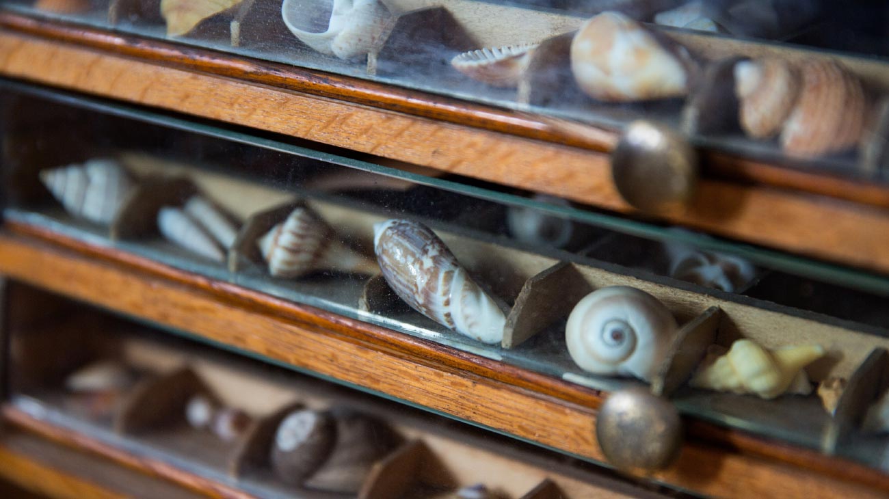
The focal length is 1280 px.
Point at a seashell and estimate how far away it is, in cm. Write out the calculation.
Position in the image: (435, 281)
Opposite edges: (374, 225), (501, 340)
Size in the image = √((501 - 374)² + (340 - 225)²) = 171 px
Actual size ≈ 5.3 cm
Distance = focal length · actual size / size in the image = 1280 · 5.3 / 171 = 39.7 cm
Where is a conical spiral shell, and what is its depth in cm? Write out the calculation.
Position in the image: (755, 370)
Opposite edges: (689, 382), (823, 355)
Size in the image = √((823 - 689)² + (382 - 355)²) = 137 px
Actual size ≈ 3.8 cm
Distance = focal length · actual size / size in the image = 1280 · 3.8 / 137 = 35.5 cm
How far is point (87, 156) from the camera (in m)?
0.48
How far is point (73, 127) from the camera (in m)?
0.47
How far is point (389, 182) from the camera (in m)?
0.39
